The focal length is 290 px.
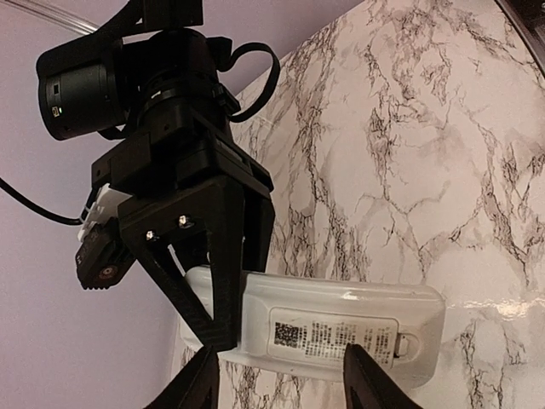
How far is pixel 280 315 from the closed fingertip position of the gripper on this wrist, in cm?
2.8

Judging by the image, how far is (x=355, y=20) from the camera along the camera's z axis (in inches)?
17.47

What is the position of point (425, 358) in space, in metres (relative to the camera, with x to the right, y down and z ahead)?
(0.063, 0.062, 0.100)

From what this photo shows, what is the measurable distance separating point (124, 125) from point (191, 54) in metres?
0.071

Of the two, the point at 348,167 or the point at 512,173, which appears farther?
the point at 348,167

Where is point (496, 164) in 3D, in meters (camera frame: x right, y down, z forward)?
(0.197, -0.041, 0.204)

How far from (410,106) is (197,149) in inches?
11.15

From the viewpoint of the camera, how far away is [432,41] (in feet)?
0.970

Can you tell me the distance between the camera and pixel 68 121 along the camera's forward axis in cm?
14.7

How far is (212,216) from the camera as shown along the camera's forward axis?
0.389 feet

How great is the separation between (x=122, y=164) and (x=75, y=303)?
0.574 metres

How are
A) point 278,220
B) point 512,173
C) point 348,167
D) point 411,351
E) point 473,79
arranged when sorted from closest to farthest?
point 411,351 → point 512,173 → point 473,79 → point 348,167 → point 278,220

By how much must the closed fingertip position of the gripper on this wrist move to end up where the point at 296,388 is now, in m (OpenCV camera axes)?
(0.021, 0.157, 0.201)

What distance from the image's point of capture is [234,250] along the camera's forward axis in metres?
0.122

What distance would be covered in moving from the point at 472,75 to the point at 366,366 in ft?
1.041

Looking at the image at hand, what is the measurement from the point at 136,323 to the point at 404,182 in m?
0.613

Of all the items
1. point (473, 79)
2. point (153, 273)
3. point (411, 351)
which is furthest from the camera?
point (473, 79)

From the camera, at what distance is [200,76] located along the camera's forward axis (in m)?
0.154

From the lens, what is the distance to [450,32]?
27.5 centimetres

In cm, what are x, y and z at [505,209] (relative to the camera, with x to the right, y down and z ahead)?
(19.1, -0.1, 18.9)

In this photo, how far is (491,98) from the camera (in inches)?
8.61

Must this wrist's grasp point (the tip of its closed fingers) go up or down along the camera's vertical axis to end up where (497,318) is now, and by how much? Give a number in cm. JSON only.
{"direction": "down", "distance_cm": 3.1}

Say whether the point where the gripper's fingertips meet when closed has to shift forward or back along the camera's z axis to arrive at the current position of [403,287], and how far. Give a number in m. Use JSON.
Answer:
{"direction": "forward", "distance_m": 0.018}

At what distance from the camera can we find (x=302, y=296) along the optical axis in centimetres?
12.0

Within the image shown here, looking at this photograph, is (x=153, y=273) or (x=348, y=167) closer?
(x=153, y=273)

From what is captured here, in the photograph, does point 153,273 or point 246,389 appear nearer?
point 153,273

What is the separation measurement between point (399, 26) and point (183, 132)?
0.410 metres
